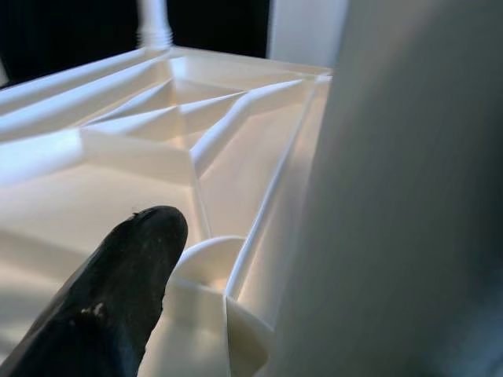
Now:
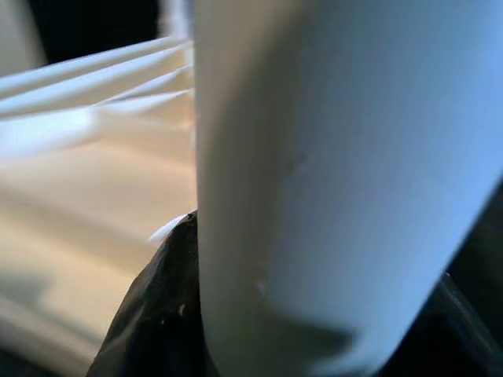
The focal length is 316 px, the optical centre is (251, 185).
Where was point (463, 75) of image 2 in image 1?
out of view
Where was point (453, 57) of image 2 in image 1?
out of view
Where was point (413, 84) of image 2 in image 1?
out of view
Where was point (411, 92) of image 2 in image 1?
out of view
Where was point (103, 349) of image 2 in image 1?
on the gripper
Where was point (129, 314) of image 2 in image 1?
on the gripper
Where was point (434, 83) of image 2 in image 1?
out of view
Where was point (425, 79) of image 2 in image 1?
out of view
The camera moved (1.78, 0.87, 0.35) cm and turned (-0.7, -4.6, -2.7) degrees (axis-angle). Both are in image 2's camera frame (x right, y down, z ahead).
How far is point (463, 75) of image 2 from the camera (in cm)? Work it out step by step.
Match in image 1: out of view, so can't triangulate
Depth by eye ~ 4.2 cm
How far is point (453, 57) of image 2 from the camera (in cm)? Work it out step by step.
Match in image 1: out of view, so can't triangulate
Depth by eye ~ 4.1 cm
